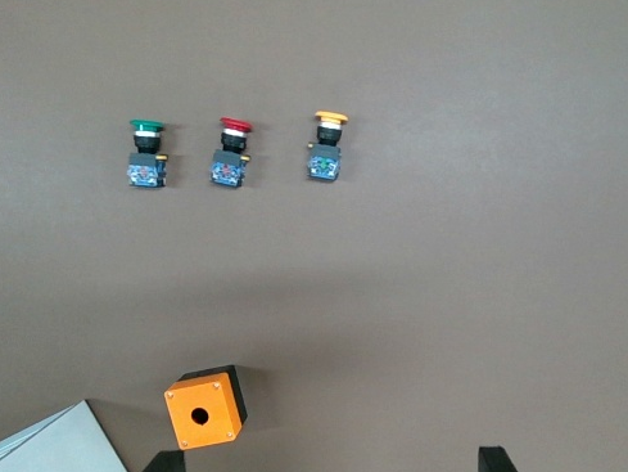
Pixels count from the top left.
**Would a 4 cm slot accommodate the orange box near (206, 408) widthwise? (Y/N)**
N

